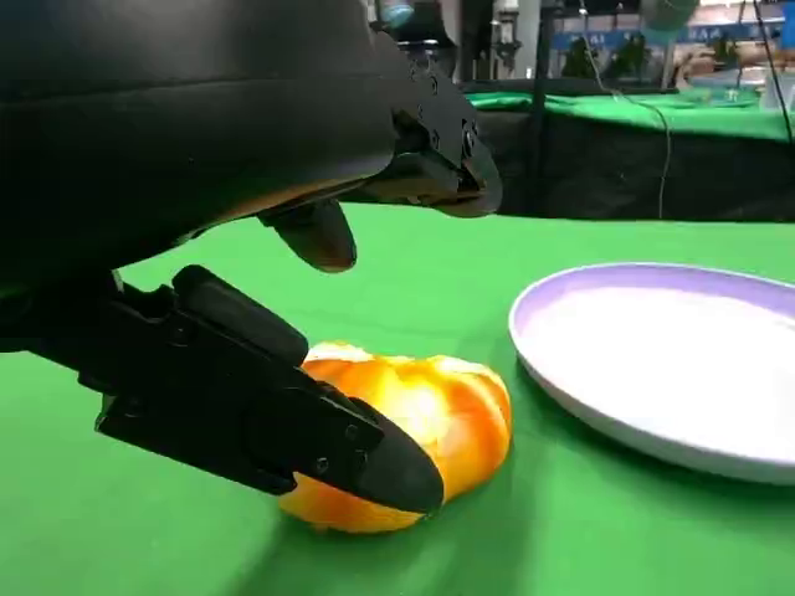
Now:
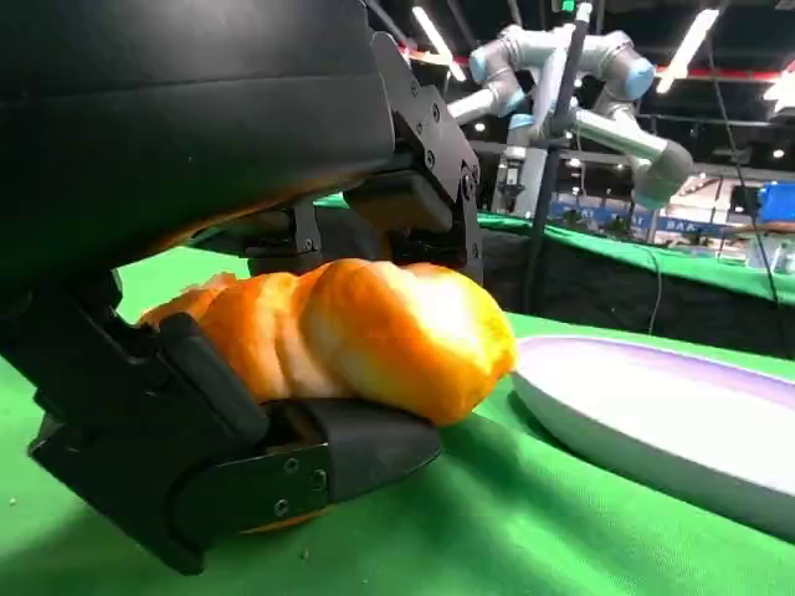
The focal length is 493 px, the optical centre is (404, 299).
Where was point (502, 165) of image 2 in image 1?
[495, 21]
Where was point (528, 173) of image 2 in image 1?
[524, 24]
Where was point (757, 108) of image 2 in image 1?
out of view
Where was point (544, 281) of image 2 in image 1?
[550, 157]
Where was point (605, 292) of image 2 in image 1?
[613, 159]
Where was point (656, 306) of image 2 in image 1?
[666, 165]
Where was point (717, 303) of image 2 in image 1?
[728, 153]
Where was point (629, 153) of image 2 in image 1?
out of view
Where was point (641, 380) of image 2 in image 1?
[628, 307]
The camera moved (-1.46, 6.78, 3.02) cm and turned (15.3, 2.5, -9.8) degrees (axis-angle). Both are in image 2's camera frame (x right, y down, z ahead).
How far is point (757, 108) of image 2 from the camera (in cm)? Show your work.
In image 1: out of view, so can't triangulate
Depth by eye ≈ 546.7 cm
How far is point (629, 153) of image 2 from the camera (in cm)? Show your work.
In image 1: out of view, so can't triangulate
Depth by eye ≈ 152.0 cm
